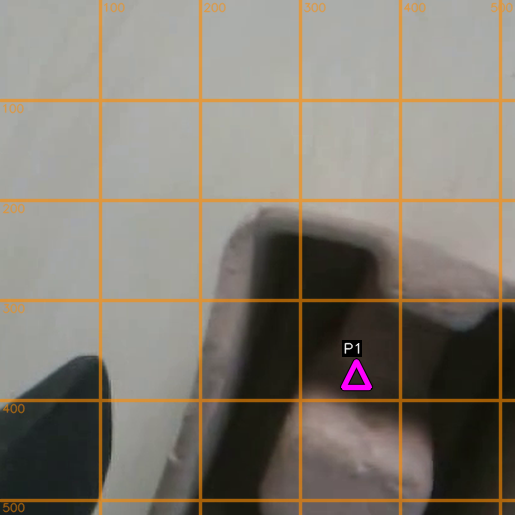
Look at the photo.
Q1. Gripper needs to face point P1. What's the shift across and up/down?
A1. In its own frame, the gripper should go toward point P1 by 0.6 cm to the right and 0.5 cm up.

